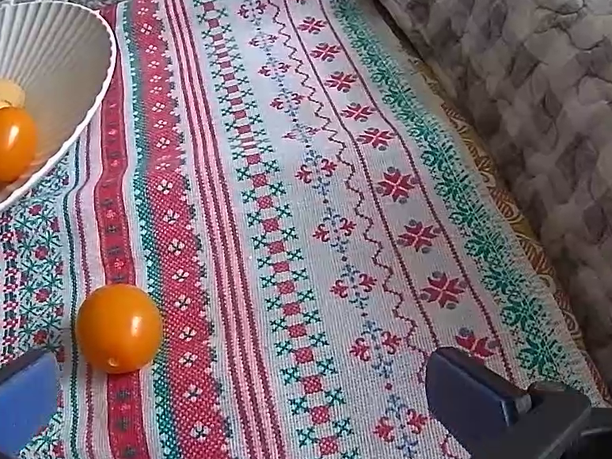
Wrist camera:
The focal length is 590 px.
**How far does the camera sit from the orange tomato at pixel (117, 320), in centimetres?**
20.7

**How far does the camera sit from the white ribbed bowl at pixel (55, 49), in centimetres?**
33.1

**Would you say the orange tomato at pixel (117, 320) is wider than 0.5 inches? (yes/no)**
yes

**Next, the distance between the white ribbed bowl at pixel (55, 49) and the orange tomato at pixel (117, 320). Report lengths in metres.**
0.197

